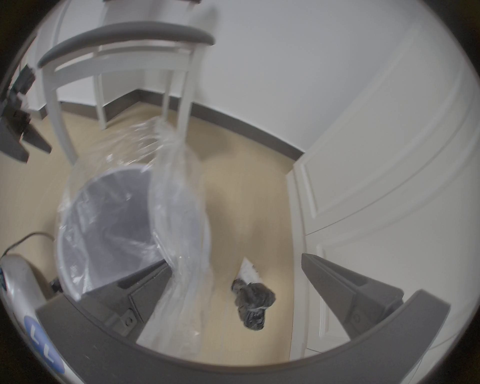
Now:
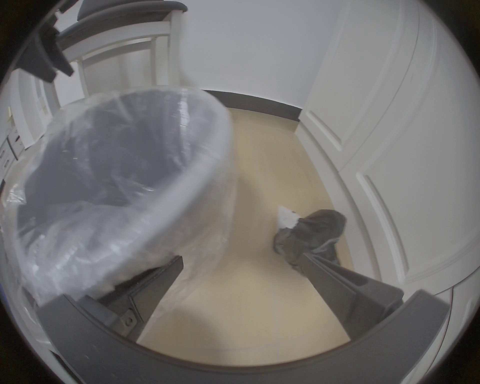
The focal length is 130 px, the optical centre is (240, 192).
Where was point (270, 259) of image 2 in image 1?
[227, 295]
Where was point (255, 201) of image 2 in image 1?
[227, 247]
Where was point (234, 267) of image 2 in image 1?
[199, 295]
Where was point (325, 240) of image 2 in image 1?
[259, 306]
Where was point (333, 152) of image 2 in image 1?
[308, 216]
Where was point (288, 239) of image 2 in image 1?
[240, 291]
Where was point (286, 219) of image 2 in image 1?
[245, 272]
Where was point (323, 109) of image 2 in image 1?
[316, 171]
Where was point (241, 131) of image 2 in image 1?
[236, 167]
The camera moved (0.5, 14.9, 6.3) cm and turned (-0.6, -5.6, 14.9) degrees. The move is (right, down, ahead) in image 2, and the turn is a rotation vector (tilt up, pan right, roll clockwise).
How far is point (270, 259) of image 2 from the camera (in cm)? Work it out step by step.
Same point in image 1: (227, 295)
Lens distortion: too large to triangulate
Depth by eye ≈ 26.2 cm
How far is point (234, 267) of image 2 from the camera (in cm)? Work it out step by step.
Same point in image 1: (199, 295)
Lens distortion: too large to triangulate
Depth by eye ≈ 24.3 cm
